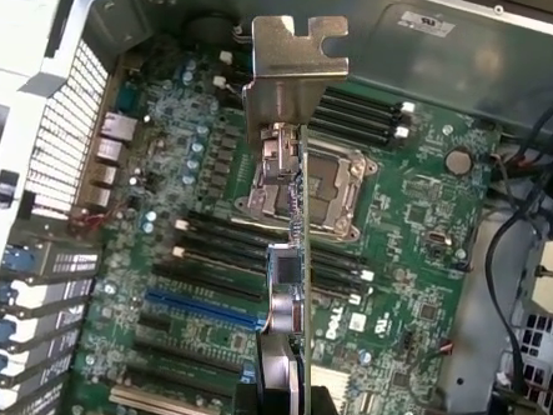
Operator: What's farther from the viewpoint: the gpu at pixel 286,306 or the spot at pixel 522,101?
Robot: The spot at pixel 522,101.
Operator: How much distance separates the camera from the spot at pixel 29,405? A rough figure will do. Spell it out.
Robot: Thirty centimetres.
Operator: I want to know how far the spot at pixel 202,360 is from the camera. A rough figure will do. Spell it out.
Robot: Thirty-eight centimetres.
Operator: Is the spot at pixel 474,155 in excess of 17 centimetres from the lens?
Robot: Yes.
Operator: Any idea how far the gpu at pixel 286,306 is from the spot at pixel 29,405? A rough figure will do. Spell it out.
Robot: Twenty-four centimetres.
Operator: Between the spot at pixel 166,214 and the spot at pixel 388,325, what's the distance? A rough figure will do. Spell it out.
Robot: Twenty centimetres.
